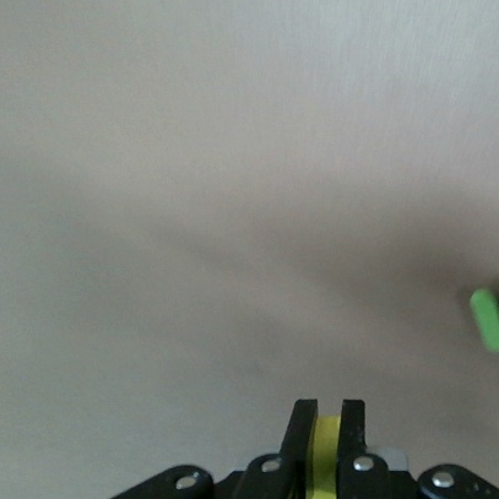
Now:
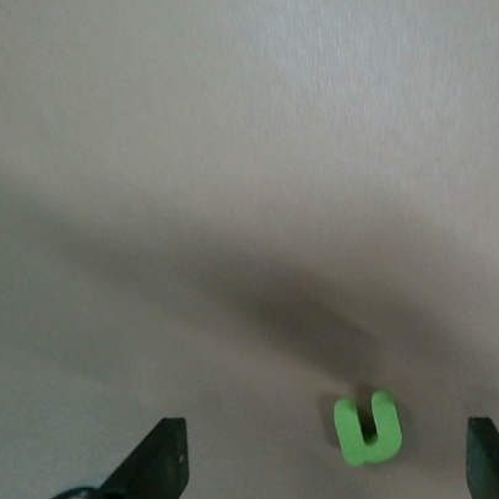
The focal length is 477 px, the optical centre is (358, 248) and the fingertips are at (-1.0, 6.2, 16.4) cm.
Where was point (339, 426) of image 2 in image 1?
[478, 316]
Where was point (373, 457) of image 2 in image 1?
out of view
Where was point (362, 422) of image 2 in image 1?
out of view
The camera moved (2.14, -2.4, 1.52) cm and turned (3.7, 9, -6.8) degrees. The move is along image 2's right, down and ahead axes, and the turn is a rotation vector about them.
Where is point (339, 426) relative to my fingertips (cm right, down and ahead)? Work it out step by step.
Same point in image 1: (478, 316)
Lens distortion: small
Corrected for the turn = (478, 316) rotated by (-3.7, -9, 6.8) degrees = (391, 355)
Shift in y = 355 - 426 = -71 px
Pixels from centre = 355 - 248 = 107 px
Depth = (focal length * move down - pixels from centre * move ahead) / shift = (477 * (-2.4) - 107 * 1.52) / (-71) = (-1144.8 - 162.64) / (-71) = -1307.44 / (-71) = 18.4 cm
Right of the camera = (x - centre x) * depth / focal length = (339 - 358) * 18.4 / 477 = -0.7 cm
Down from the camera = (y - centre y) * depth / focal length = (426 - 248) * 18.4 / 477 = 6.9 cm
From the fingertips = (right, down, depth) - fingertips = (-0.7, 6.9, 18.4) - (-1.0, 6.2, 16.4) = (0.3, 0.7, 2.0) cm
Between the fingers? no
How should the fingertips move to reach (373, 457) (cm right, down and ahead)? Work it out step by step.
Same point in image 1: out of view, so can't triangulate
Depth by eye ~ 17.9 cm
Right of the camera = (x - centre x) * depth / focal length = (373 - 358) * 17.9 / 477 = 0.6 cm
Down from the camera = (y - centre y) * depth / focal length = (457 - 248) * 17.9 / 477 = 7.8 cm
From the fingertips = (right, down, depth) - fingertips = (0.6, 7.8, 17.9) - (-1.0, 6.2, 16.4) = (1.6, 1.6, 1.5) cm
Between the fingers? no
